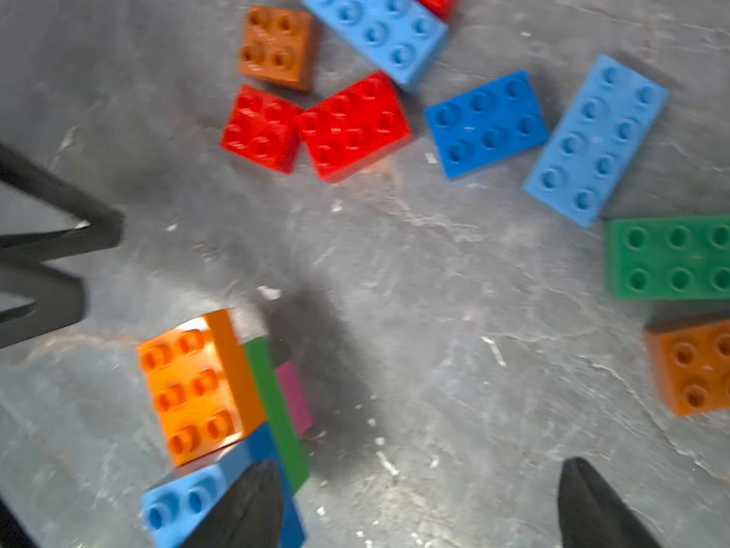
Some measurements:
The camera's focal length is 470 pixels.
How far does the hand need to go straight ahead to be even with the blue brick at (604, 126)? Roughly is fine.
Still 5 inches.
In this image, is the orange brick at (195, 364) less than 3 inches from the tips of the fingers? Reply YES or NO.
NO
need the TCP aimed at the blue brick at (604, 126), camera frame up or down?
Shift up, then it points at the blue brick at (604, 126).
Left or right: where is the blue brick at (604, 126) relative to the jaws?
Hmm, right.
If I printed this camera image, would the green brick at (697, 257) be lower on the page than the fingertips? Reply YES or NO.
NO.
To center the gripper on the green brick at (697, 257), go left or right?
I'd say right.
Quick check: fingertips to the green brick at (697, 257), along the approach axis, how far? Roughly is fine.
4 inches.
